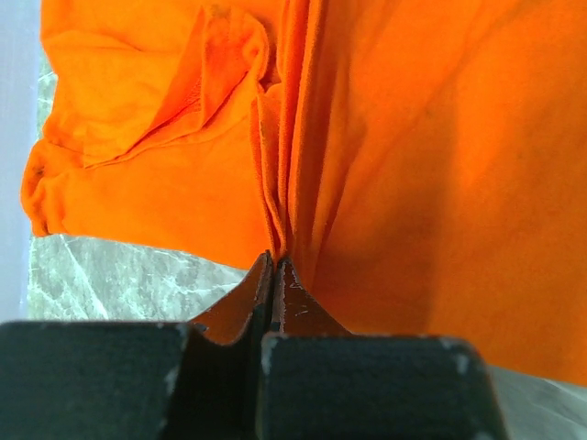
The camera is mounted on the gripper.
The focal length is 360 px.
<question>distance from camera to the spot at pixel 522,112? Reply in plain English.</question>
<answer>The camera is 13.0 centimeters from the spot at pixel 522,112.</answer>
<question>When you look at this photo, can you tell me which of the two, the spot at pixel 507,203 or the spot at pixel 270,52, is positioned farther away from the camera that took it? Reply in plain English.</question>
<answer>My answer is the spot at pixel 270,52.</answer>
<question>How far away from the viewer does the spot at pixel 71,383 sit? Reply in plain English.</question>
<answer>3.1 centimeters from the camera.</answer>
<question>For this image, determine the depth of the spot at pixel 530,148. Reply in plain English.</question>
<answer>About 12.9 centimeters.</answer>
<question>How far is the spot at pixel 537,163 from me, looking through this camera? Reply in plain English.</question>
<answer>The spot at pixel 537,163 sits about 12.8 centimeters away.</answer>
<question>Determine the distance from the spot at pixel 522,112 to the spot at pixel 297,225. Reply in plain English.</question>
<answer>They're about 9.6 centimeters apart.</answer>
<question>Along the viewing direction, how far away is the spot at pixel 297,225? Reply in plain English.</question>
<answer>Roughly 15.7 centimeters.</answer>
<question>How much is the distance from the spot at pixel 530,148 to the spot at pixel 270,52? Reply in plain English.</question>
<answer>My estimate is 12.6 centimeters.</answer>
